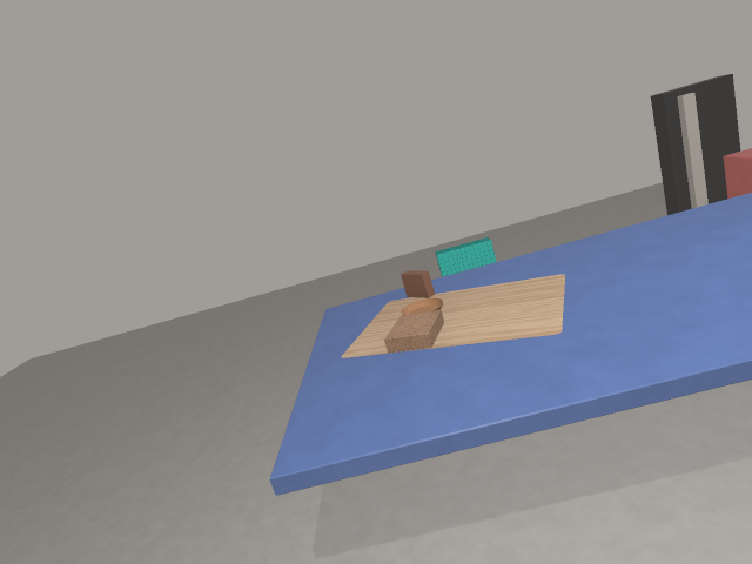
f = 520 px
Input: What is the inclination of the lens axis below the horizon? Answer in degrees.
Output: approx. 15 degrees
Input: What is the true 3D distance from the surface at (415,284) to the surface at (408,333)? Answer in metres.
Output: approx. 0.293 m
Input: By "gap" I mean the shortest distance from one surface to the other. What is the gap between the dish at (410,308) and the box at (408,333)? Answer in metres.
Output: approx. 0.025 m
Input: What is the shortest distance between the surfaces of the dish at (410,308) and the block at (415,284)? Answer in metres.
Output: approx. 0.051 m
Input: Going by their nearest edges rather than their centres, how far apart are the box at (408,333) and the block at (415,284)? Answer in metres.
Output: approx. 0.171 m
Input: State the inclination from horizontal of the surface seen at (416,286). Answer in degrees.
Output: approx. 90 degrees
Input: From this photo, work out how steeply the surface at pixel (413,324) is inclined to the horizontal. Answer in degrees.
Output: approx. 0 degrees
